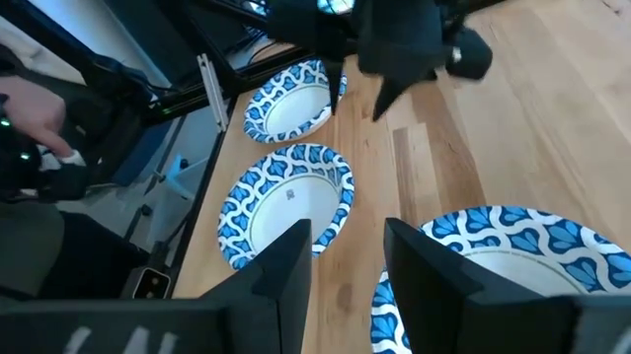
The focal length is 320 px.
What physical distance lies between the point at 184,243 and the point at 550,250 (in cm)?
44.9

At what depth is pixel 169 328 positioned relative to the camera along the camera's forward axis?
0.036 m

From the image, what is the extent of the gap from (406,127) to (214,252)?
1.024 feet

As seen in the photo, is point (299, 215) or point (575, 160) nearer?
point (575, 160)

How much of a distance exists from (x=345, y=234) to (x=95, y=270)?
579mm

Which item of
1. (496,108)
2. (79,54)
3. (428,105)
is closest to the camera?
(496,108)

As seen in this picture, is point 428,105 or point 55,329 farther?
point 428,105

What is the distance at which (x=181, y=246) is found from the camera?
47.7 centimetres

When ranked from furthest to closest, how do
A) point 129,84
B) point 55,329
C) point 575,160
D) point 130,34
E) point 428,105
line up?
point 130,34, point 129,84, point 428,105, point 575,160, point 55,329

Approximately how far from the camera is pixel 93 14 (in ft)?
7.566

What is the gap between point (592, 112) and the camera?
0.326 meters

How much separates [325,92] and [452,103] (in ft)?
0.692

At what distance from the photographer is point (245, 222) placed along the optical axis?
0.427 m

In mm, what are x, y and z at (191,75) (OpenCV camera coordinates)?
(-1144, -936, 2952)

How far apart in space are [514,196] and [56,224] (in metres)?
0.802

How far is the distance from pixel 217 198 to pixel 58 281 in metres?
0.383

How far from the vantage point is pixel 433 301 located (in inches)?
2.68

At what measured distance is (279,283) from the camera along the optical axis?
6.3cm

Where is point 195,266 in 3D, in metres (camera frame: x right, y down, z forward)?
(-0.166, 0.124, 0.444)

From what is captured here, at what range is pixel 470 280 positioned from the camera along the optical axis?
6.3 centimetres

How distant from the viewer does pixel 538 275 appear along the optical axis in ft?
0.833

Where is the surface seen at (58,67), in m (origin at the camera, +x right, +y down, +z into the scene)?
(-1.174, -0.501, 1.468)
